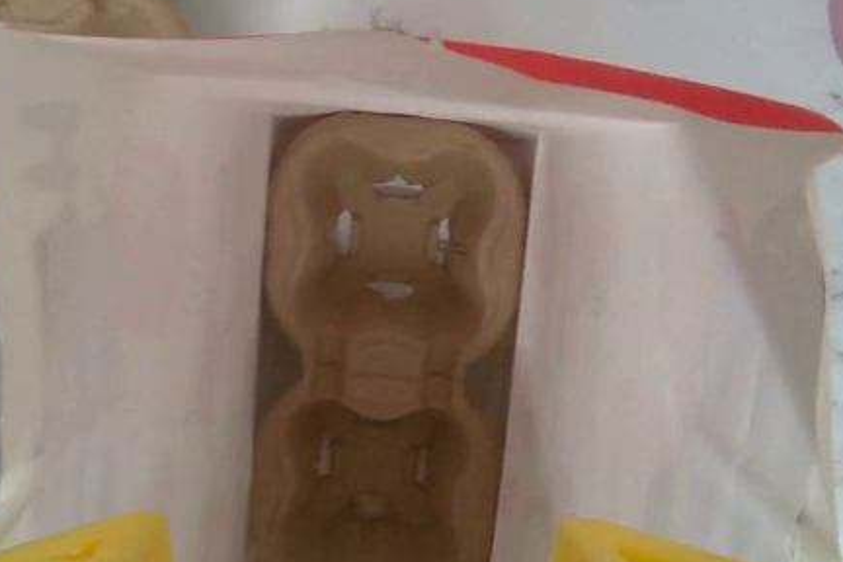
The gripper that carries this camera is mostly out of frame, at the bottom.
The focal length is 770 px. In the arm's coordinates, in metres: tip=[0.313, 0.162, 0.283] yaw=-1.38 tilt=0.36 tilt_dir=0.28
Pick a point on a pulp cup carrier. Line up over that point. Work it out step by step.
Pulp cup carrier: pixel (387, 387)
Spot straight below the gripper: (383, 293)
Error right in the image ≈ 0.002 m
Error up in the image ≈ -0.036 m
Image right, in the arm's axes = (cos(yaw), sin(yaw)) = (cos(-1.38), sin(-1.38)) = (0.190, -0.982)
Image up, in the arm's axes = (-sin(yaw), cos(yaw)) = (0.982, 0.190)
Move = error right × image right + error up × image up = 0.002 × (0.190, -0.982) + (-0.036) × (0.982, 0.190) = (-0.035, -0.009) m
Goal = tip + move = (0.313, 0.162) + (-0.035, -0.009) = (0.278, 0.153) m
Length of the move = √((-0.035)² + (-0.009)²) = 0.036 m
Lined up already (within 0.02 m)? 0.036 ≥ 0.02, so no
